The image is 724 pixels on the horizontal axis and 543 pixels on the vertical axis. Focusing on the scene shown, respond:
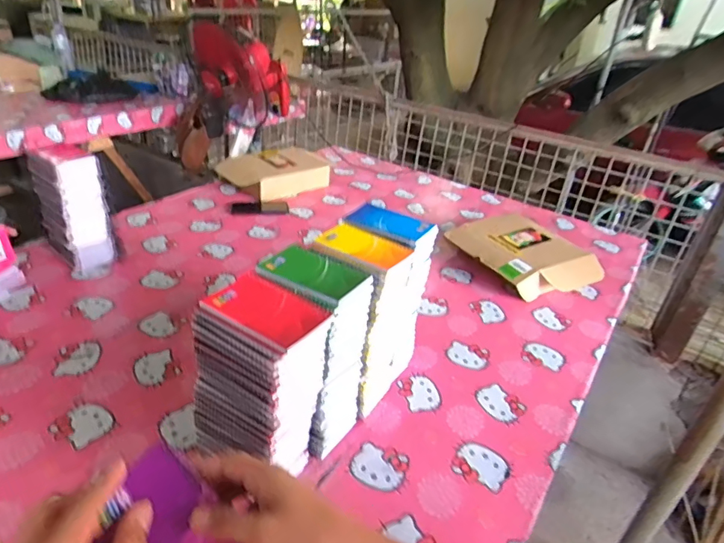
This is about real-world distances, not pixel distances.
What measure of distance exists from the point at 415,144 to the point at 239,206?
808mm

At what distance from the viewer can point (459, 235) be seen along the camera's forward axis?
126.4 cm

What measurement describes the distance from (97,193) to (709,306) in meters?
2.017

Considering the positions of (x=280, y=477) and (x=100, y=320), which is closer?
(x=280, y=477)

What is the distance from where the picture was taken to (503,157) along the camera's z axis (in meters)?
1.796

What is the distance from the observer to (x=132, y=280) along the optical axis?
3.578 feet

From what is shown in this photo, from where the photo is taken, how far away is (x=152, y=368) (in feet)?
2.801

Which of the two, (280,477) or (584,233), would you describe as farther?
(584,233)

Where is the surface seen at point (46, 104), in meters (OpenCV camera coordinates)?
(-1.574, -0.834, 2.400)

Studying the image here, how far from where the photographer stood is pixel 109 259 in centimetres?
113.5

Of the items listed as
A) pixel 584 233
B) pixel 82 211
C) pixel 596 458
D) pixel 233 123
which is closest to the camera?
pixel 82 211

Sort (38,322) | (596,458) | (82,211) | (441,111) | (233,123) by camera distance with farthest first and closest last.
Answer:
(233,123)
(596,458)
(441,111)
(82,211)
(38,322)

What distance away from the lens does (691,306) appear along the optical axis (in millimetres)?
1764

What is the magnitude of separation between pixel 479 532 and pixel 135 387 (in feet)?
1.939

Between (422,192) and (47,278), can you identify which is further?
(422,192)

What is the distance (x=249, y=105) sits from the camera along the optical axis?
2.264m

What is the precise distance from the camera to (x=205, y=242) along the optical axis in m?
1.291

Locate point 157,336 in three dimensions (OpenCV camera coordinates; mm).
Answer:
(-394, 126, 927)

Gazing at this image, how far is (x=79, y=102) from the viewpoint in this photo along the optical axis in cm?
245.9

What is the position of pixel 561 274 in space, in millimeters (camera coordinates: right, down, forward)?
(530, 9, 1277)

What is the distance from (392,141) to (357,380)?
143.1 centimetres

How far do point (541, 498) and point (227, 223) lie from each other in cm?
104.9

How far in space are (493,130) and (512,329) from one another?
3.121 feet
